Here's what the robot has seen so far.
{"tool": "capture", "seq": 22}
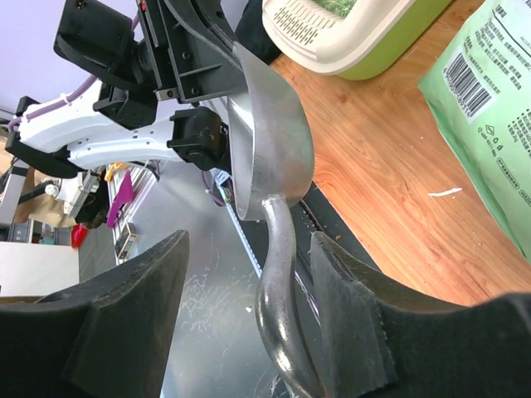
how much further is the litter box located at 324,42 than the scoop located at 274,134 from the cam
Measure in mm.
239

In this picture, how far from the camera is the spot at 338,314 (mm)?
99

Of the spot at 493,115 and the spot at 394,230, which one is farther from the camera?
spot at 394,230

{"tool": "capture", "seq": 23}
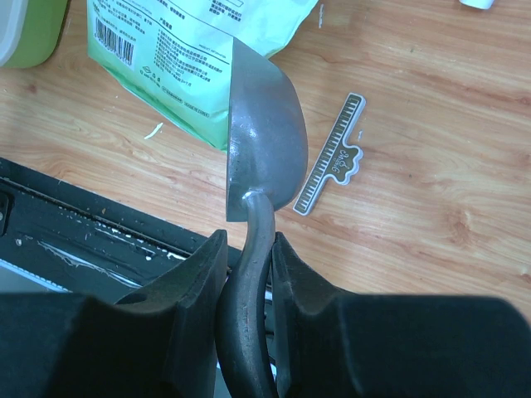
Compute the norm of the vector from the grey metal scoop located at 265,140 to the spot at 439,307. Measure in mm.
116

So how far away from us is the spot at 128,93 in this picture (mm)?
432

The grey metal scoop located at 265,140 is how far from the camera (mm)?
141

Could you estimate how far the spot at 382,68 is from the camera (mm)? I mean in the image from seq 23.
356

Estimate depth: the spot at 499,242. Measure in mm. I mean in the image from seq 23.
345

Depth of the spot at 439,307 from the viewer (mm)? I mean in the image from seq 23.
33

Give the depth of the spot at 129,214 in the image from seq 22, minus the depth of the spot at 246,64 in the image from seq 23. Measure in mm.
814

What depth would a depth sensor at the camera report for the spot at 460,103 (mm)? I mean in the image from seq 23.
341

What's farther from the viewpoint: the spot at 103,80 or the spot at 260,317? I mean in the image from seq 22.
spot at 103,80

